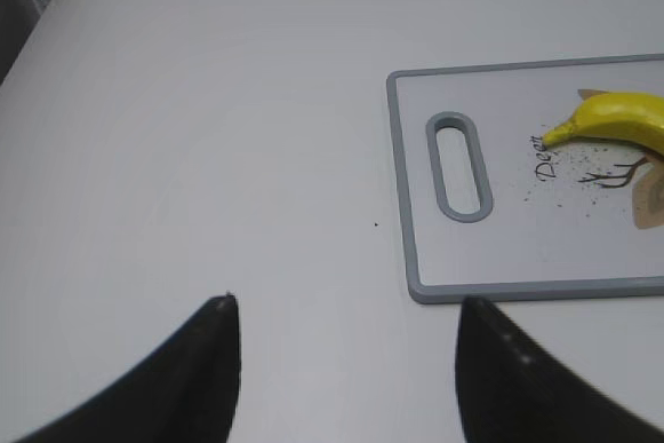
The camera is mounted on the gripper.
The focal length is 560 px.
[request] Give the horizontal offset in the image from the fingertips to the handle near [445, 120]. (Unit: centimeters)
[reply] 8.4 centimeters right
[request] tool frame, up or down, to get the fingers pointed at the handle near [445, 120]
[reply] down
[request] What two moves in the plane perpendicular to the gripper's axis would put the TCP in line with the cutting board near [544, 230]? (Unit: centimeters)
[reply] 13.9 centimeters right, 9.1 centimeters down
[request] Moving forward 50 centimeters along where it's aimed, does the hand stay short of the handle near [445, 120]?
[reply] no
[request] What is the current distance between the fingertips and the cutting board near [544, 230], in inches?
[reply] approx. 12.0 inches
